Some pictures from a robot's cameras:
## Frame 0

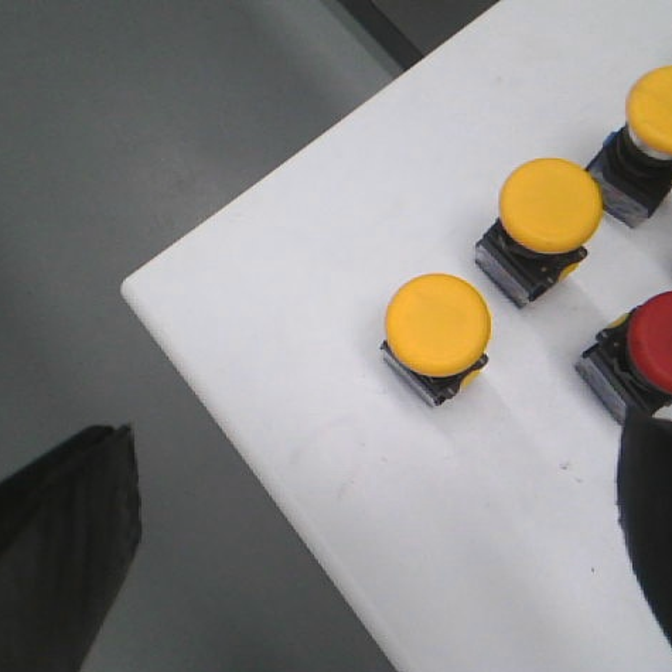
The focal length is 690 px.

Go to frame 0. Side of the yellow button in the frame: right.
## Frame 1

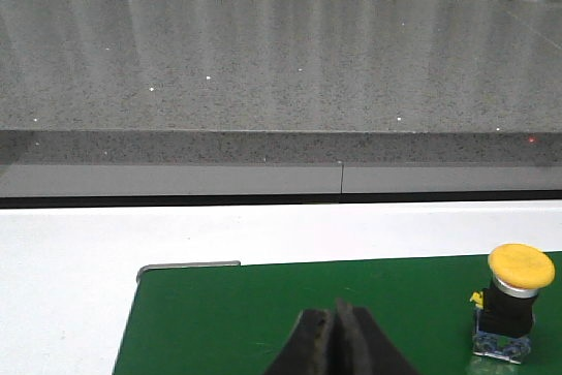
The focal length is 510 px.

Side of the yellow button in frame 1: right.
